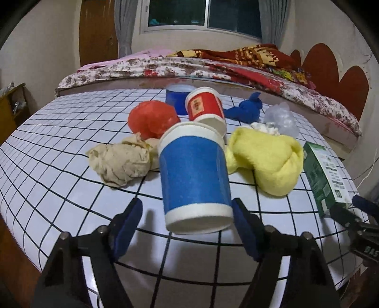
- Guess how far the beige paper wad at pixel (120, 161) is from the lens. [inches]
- approx. 5.6 in
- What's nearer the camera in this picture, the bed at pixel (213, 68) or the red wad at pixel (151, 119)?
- the red wad
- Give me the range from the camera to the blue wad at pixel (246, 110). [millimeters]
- approx. 275 mm
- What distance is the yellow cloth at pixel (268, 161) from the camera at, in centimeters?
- approx. 12.8 cm
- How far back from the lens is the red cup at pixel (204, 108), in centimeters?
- approx. 19.9 cm
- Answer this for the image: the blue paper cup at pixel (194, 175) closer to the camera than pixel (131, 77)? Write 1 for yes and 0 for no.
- 1
